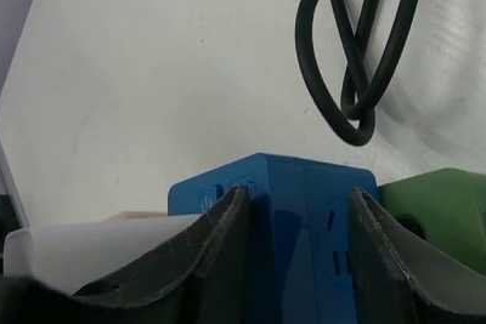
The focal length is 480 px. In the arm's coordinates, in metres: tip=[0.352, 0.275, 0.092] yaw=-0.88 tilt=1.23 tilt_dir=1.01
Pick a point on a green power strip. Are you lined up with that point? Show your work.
Green power strip: at (446, 204)
Where the gripper would land if lowered straight down: (299, 199)
Offset right in the picture ≈ 0.024 m
Offset up in the picture ≈ 0.001 m
Picture right, in the arm's axes = (cos(yaw), sin(yaw)) = (cos(-0.88), sin(-0.88)) = (0.637, -0.771)
Picture up, in the arm's axes = (-sin(yaw), cos(yaw)) = (0.771, 0.637)
Move = offset right * picture right + offset up * picture up = 0.024 * (0.637, -0.771) + 0.001 * (0.771, 0.637) = (0.016, -0.018) m
Target = tip + move = (0.352, 0.275) + (0.016, -0.018) = (0.368, 0.257) m
Length of the move = sqrt(0.016^2 + (-0.018)^2) = 0.024 m
Lined up (within 0.02 m)? 0.024 >= 0.02, so no
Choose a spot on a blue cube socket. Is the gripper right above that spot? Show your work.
Blue cube socket: at (298, 277)
Where the gripper would land if lowered straight down: (299, 199)
Offset right in the picture ≈ 0.000 m
Offset up in the picture ≈ -0.023 m
Picture right, in the arm's axes = (cos(yaw), sin(yaw)) = (cos(-0.88), sin(-0.88)) = (0.637, -0.771)
Picture up, in the arm's axes = (-sin(yaw), cos(yaw)) = (0.771, 0.637)
Move = offset right * picture right + offset up * picture up = 0.000 * (0.637, -0.771) + (-0.023) * (0.771, 0.637) = (-0.018, -0.015) m
Target = tip + move = (0.352, 0.275) + (-0.018, -0.015) = (0.334, 0.260) m
Length of the move = sqrt((-0.018)^2 + (-0.015)^2) = 0.023 m
Lined up (within 0.02 m)? 0.023 >= 0.02, so no
